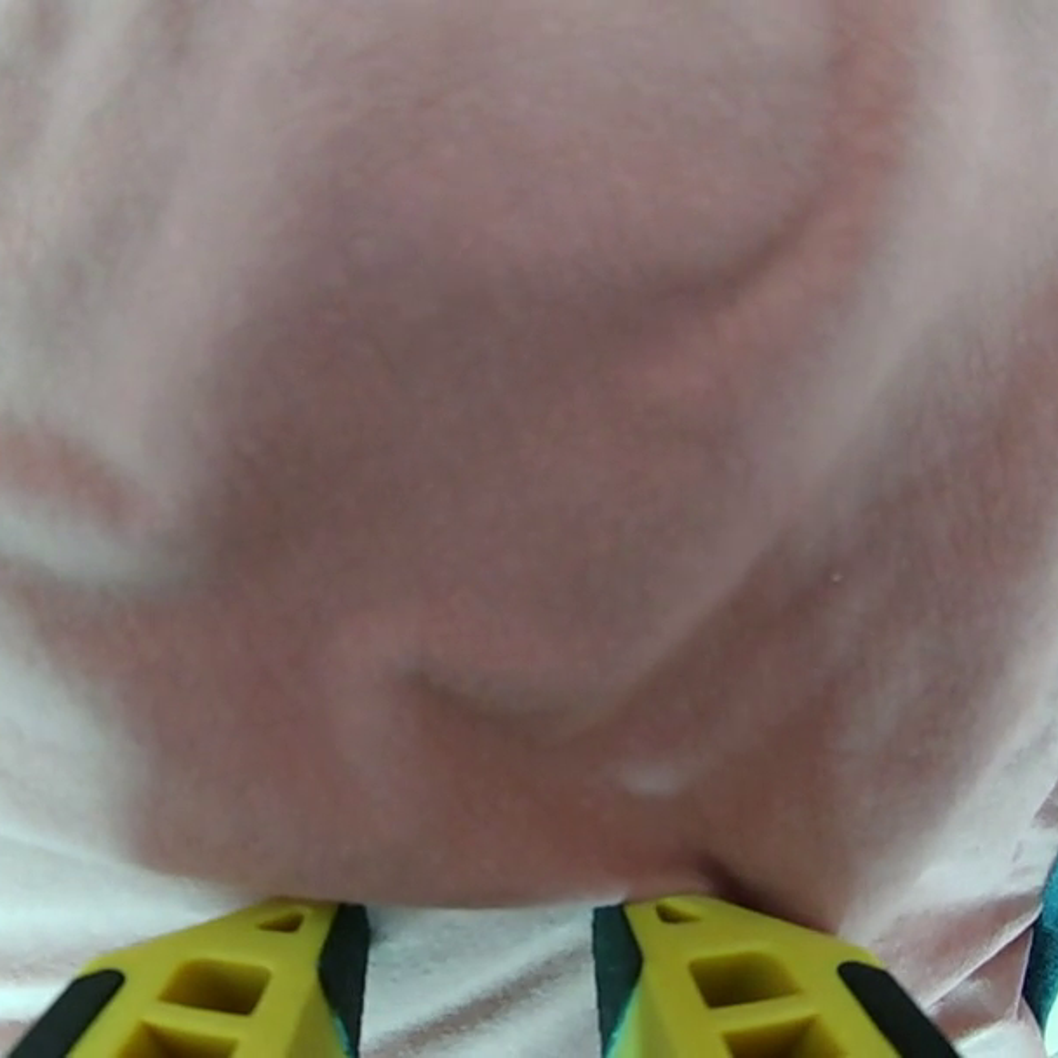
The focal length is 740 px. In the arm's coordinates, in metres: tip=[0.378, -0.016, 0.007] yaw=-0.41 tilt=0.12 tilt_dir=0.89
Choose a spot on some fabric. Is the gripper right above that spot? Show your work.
Fabric: at (536, 460)
Where the gripper would land: (485, 912)
Error right in the picture ≈ 0.004 m
Error up in the picture ≈ 0.062 m
Picture right, in the arm's axes = (cos(yaw), sin(yaw)) = (cos(-0.41), sin(-0.41)) = (0.917, -0.399)
Picture up, in the arm's axes = (-sin(yaw), cos(yaw)) = (0.399, 0.917)
Move = error right × picture right + error up × picture up = 0.004 × (0.917, -0.399) + 0.062 × (0.399, 0.917) = (0.028, 0.055) m
New position = tip + move = (0.378, -0.016) + (0.028, 0.055) = (0.406, 0.039) m
Length of the move = √(0.028² + 0.055²) = 0.062 m
Lined up (within 0.02 m)? 0.062 ≥ 0.02, so no
